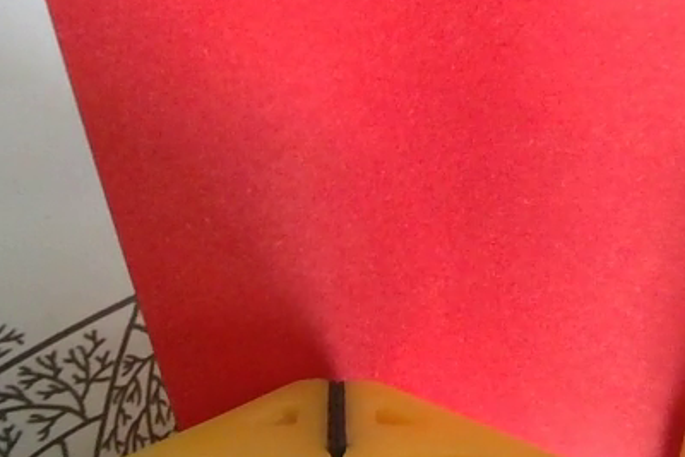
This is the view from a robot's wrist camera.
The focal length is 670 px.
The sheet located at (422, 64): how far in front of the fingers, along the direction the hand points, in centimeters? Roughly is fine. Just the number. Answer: 2
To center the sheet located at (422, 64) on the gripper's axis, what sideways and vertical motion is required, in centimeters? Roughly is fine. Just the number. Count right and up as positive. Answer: +1, +4
